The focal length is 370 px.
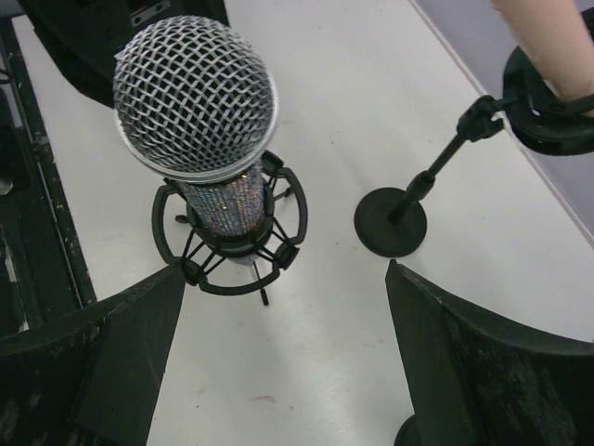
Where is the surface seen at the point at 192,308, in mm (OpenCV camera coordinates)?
(-146, 113, 496)

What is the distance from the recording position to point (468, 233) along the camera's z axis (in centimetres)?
56.0

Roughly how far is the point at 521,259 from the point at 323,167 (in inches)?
13.16

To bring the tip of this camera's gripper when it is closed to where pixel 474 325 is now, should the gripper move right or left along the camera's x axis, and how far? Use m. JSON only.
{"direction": "right", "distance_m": 0.046}

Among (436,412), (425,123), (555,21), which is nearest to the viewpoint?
(436,412)

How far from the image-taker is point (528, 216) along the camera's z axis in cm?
57.7

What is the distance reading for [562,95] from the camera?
256mm

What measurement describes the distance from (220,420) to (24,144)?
19.96 inches

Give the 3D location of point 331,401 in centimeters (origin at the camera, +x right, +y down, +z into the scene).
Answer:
(4.2, 22.8, 46.8)

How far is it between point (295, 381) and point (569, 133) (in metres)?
0.398

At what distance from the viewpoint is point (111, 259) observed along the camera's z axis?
51.1cm

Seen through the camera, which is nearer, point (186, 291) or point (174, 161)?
point (174, 161)

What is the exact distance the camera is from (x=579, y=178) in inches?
22.43

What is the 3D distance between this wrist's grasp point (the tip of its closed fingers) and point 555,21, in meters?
0.221

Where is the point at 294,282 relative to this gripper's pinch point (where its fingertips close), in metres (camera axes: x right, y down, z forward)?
(-0.001, 0.062, 0.368)

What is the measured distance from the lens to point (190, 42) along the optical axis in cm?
10.2

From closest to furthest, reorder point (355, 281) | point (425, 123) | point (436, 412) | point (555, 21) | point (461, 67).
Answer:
point (436, 412)
point (555, 21)
point (355, 281)
point (425, 123)
point (461, 67)

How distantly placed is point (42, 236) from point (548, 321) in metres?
0.738

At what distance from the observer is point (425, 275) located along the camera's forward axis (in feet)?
1.749

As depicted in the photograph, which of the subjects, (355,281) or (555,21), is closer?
(555,21)

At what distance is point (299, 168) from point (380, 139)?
14.8 cm

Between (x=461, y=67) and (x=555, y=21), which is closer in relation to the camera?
(x=555, y=21)

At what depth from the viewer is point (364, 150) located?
598mm

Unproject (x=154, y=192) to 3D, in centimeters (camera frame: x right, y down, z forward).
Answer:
(-21.9, -4.8, 54.9)

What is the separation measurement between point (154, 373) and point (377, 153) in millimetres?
535

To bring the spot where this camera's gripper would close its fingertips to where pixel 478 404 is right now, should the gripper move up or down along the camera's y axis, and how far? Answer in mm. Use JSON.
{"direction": "down", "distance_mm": 17}

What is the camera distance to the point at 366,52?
2.194ft
